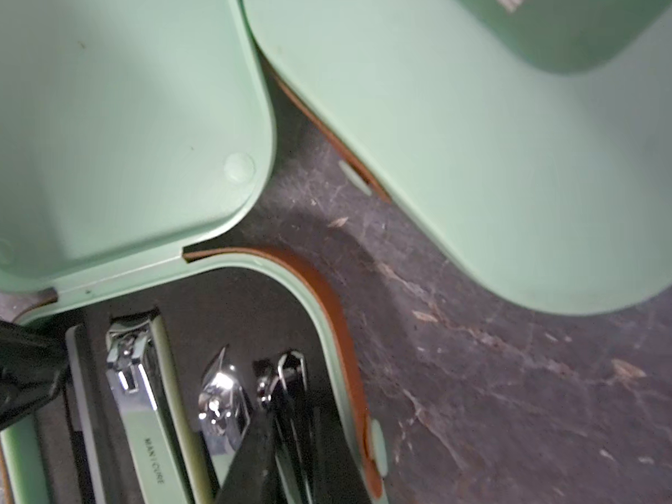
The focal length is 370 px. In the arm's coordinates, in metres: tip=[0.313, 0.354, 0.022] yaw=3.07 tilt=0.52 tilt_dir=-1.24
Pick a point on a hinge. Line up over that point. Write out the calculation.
Hinge: at (118, 276)
Spot straight below the gripper: (300, 434)
Gap right in the image ≈ -0.053 m
Gap up in the image ≈ 0.037 m
Image right, in the arm's axes = (cos(yaw), sin(yaw)) = (cos(3.07), sin(3.07)) = (-0.997, 0.072)
Image up, in the arm's axes = (-sin(yaw), cos(yaw)) = (-0.072, -0.997)
Move = gap right × image right + gap up × image up = -0.053 × (-0.997, 0.072) + 0.037 × (-0.072, -0.997) = (0.050, -0.041) m
Target = tip + move = (0.313, 0.354) + (0.050, -0.041) = (0.363, 0.313) m
Distance to move = √(0.050² + (-0.041)²) = 0.065 m
Already lined up (within 0.02 m)? 0.065 ≥ 0.02, so no
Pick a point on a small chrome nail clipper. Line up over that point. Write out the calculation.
Small chrome nail clipper: at (286, 376)
Spot straight below the gripper: (300, 434)
Gap right in the image ≈ -0.005 m
Gap up in the image ≈ 0.013 m
Image right, in the arm's axes = (cos(yaw), sin(yaw)) = (cos(3.07), sin(3.07)) = (-0.997, 0.072)
Image up, in the arm's axes = (-sin(yaw), cos(yaw)) = (-0.072, -0.997)
Move = gap right × image right + gap up × image up = -0.005 × (-0.997, 0.072) + 0.013 × (-0.072, -0.997) = (0.004, -0.013) m
Target = tip + move = (0.313, 0.354) + (0.004, -0.013) = (0.317, 0.341) m
Distance to move = √(0.004² + (-0.013)²) = 0.014 m
Already lined up (within 0.02 m)? 0.014 < 0.02, so yes
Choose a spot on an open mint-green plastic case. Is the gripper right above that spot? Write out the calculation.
Open mint-green plastic case: at (47, 75)
Spot straight below the gripper: (300, 434)
Gap right in the image ≈ -0.067 m
Gap up in the image ≈ 0.087 m
Image right, in the arm's axes = (cos(yaw), sin(yaw)) = (cos(3.07), sin(3.07)) = (-0.997, 0.072)
Image up, in the arm's axes = (-sin(yaw), cos(yaw)) = (-0.072, -0.997)
Move = gap right × image right + gap up × image up = -0.067 × (-0.997, 0.072) + 0.087 × (-0.072, -0.997) = (0.061, -0.092) m
Target = tip + move = (0.313, 0.354) + (0.061, -0.092) = (0.374, 0.262) m
Distance to move = √(0.061² + (-0.092)²) = 0.110 m
Lined up (within 0.02 m)? 0.110 ≥ 0.02, so no
